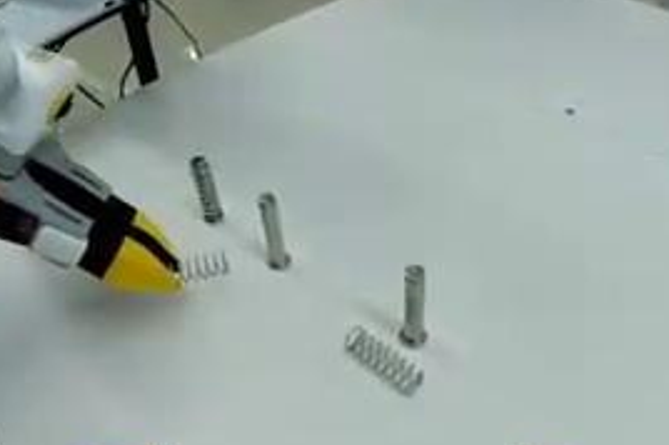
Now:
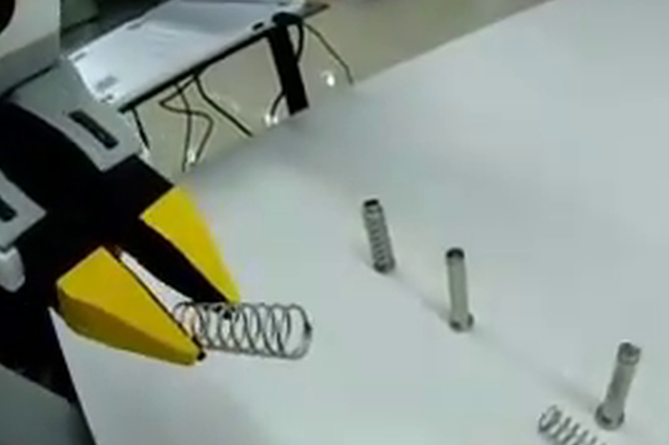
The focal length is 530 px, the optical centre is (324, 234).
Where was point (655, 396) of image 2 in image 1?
[454, 317]
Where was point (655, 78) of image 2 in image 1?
[488, 49]
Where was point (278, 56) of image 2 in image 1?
[131, 31]
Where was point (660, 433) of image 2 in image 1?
[459, 349]
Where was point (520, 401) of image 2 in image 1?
[328, 326]
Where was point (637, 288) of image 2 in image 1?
[444, 230]
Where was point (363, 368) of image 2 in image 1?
[192, 306]
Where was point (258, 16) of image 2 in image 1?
out of view
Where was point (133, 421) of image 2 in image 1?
out of view
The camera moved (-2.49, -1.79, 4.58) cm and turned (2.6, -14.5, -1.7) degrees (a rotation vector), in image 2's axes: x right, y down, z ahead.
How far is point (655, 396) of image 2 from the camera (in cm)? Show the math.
In image 1: (454, 317)
Lens distortion: too large to triangulate
Depth ≈ 24.6 cm
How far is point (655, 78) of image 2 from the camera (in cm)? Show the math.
In image 1: (488, 49)
Lens distortion: too large to triangulate
Depth ≈ 55.3 cm
